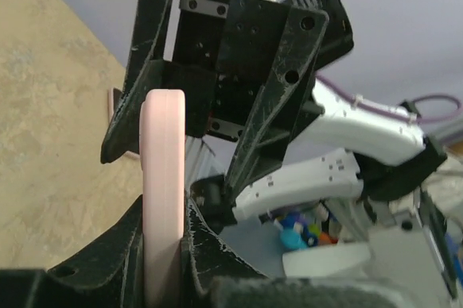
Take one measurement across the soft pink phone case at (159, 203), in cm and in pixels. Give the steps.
Real size ≈ 1.2 cm
Edges: (143, 203), (184, 203)
Apparent size = 184 - 143 = 41 px
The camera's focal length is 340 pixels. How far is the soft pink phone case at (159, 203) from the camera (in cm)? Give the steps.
Distance = focal length · real size / apparent size = 340 · 1.2 / 41 = 10.0 cm
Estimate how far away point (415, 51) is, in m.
0.643
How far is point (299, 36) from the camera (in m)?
0.196
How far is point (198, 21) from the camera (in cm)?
23.3
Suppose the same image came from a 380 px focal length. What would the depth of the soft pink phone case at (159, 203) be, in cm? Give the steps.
Distance = focal length · real size / apparent size = 380 · 1.2 / 41 = 11.1 cm
